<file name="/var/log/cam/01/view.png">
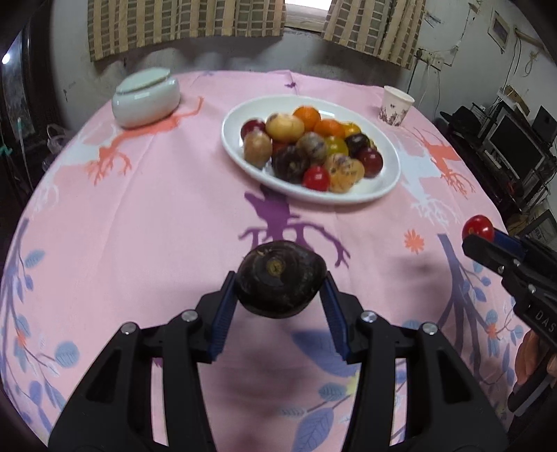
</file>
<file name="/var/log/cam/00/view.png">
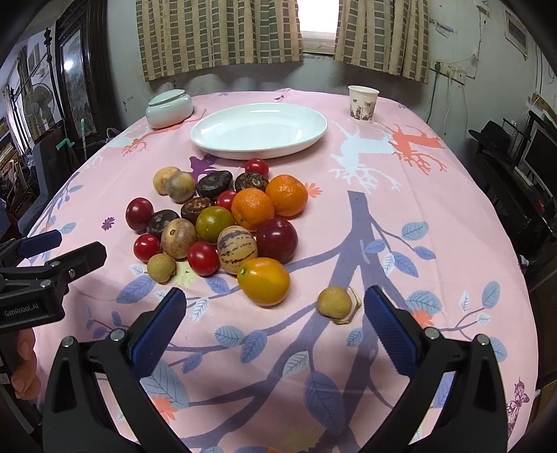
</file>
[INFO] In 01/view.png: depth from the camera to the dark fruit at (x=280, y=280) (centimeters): 10.3
